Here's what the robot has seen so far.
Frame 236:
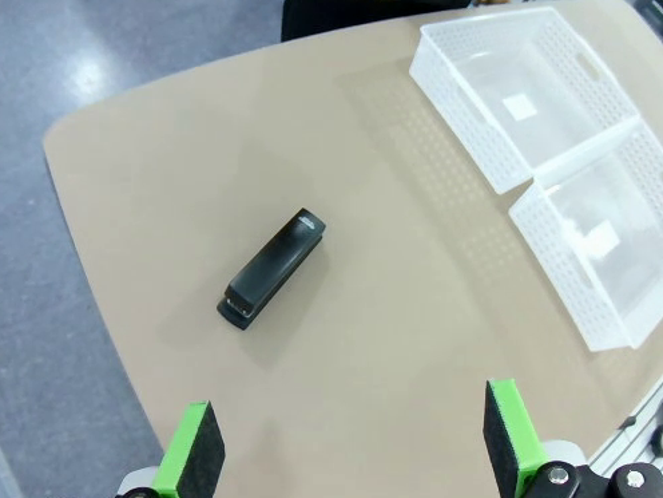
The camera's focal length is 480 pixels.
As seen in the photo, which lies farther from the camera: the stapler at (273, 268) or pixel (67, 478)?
Pixel (67, 478)
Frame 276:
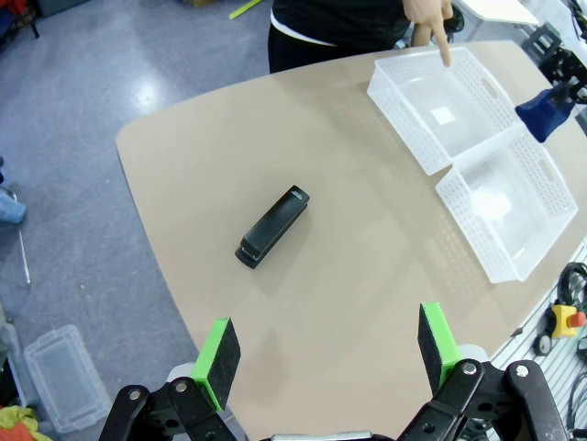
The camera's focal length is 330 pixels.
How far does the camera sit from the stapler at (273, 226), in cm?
39.5 centimetres
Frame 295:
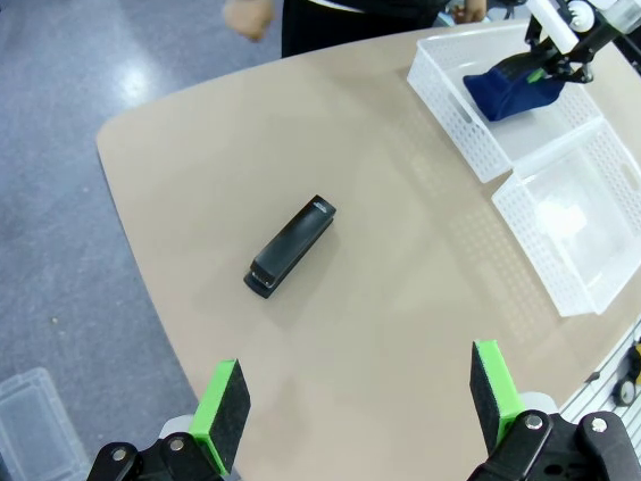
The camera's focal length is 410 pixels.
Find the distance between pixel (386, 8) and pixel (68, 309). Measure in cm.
128.2 centimetres
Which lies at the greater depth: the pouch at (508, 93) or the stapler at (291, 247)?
The pouch
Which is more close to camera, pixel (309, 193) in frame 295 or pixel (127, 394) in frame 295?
Pixel (309, 193) in frame 295
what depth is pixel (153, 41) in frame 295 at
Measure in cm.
167.2 centimetres
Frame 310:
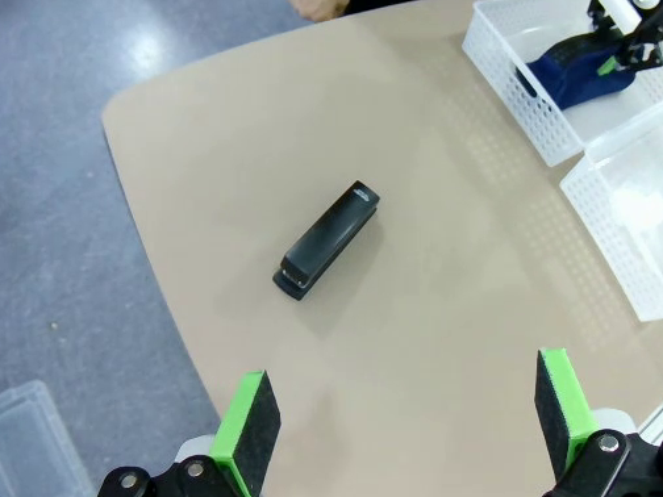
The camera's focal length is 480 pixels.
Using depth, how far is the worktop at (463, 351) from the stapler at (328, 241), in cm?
17.0 centimetres
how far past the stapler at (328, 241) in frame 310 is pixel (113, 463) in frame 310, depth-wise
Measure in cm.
73.5 centimetres
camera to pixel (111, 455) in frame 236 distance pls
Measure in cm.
110.6 centimetres
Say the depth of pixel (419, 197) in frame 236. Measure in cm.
51.9 centimetres
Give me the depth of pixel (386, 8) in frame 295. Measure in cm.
65.0 centimetres
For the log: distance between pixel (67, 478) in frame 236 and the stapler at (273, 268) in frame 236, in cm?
109.5 centimetres
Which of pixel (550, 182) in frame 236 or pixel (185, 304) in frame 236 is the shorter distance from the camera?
Pixel (185, 304) in frame 236
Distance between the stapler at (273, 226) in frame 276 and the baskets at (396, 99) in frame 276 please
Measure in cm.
30.3 centimetres
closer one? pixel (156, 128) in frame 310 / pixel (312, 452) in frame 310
Pixel (312, 452) in frame 310
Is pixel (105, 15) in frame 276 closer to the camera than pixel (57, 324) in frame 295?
No
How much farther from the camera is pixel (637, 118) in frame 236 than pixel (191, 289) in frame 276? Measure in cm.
17.7 centimetres
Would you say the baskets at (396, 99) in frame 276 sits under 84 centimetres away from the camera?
Yes
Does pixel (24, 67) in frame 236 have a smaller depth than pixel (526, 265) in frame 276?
No
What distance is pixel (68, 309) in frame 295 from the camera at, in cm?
119.4 centimetres
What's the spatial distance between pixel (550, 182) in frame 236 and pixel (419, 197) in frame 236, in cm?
16.5 centimetres
